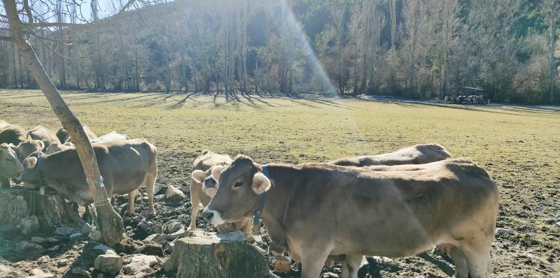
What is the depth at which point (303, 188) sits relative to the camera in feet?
17.4

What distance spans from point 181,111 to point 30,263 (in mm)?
29871

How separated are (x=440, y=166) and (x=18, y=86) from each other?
299 ft

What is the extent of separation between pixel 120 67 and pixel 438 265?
3089 inches

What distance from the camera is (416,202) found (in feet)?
16.8

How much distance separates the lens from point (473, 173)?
5508 millimetres

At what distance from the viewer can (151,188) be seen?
9.31 m

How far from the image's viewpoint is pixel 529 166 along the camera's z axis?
1332cm

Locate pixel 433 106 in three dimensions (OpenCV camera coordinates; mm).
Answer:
(18309, -3926, 47531)

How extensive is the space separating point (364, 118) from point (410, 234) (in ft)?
87.2

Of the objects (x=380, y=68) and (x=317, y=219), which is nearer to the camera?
(x=317, y=219)

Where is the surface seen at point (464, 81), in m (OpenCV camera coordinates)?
(27.96, -8.65, 60.12)

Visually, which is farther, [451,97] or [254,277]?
[451,97]

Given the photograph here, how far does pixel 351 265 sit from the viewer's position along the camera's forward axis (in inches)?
223

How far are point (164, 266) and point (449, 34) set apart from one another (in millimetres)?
61197

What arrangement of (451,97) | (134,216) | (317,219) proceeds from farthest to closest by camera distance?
(451,97) > (134,216) > (317,219)

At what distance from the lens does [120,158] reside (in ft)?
28.3

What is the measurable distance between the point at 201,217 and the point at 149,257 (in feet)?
7.36

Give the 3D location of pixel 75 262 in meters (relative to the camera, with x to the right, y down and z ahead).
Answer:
(-3.10, 1.87, 6.02)

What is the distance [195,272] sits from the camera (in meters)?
4.93

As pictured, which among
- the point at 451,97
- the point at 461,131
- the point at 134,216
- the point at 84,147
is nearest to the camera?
the point at 84,147

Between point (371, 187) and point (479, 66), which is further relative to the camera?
point (479, 66)

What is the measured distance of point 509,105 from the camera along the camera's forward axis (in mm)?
50906
